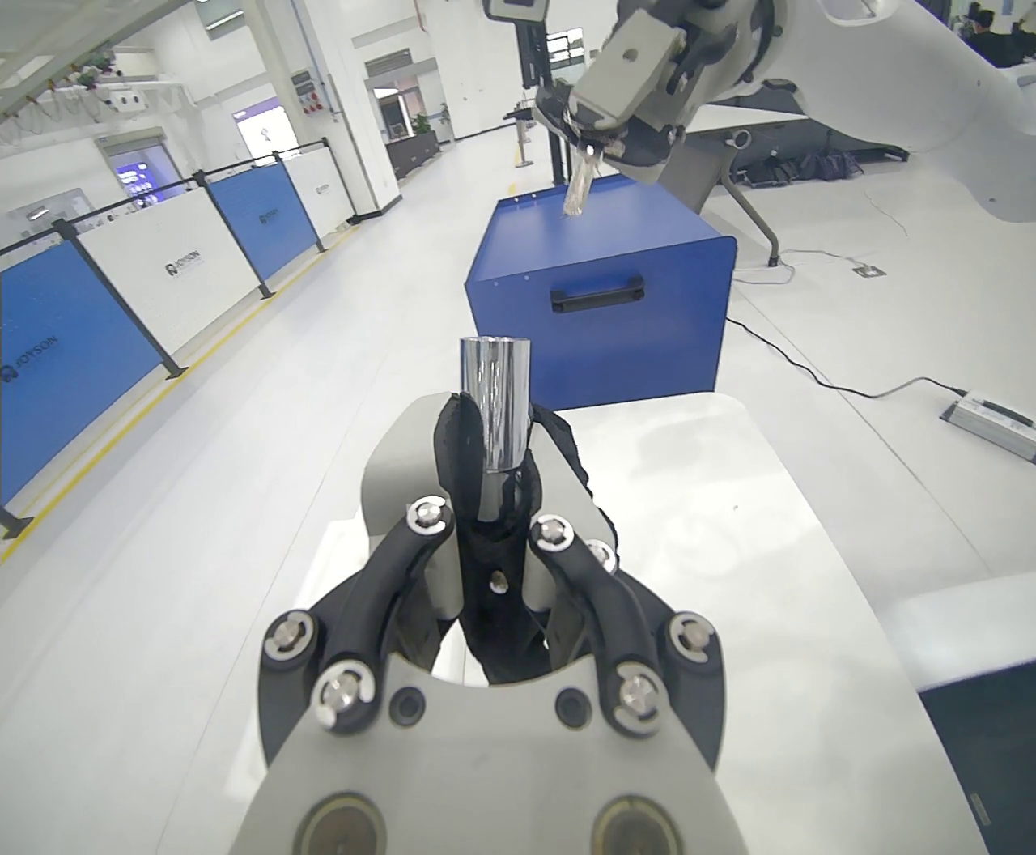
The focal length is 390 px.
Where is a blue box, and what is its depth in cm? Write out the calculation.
Position in the image: (605, 275)
Edges: (469, 307), (731, 275)
Size in pixels = sqrt((731 - 469)**2 + (307 - 275)**2) = 264 px
Actual size ~ 40.1 cm
Distance = focal length * actual size / size in pixels = 390 * 40.1 / 264 = 59.2 cm
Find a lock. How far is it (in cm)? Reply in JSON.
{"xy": [494, 412], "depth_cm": 11.3}
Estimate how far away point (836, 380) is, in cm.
138.4
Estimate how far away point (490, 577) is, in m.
0.11
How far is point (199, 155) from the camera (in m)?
4.85
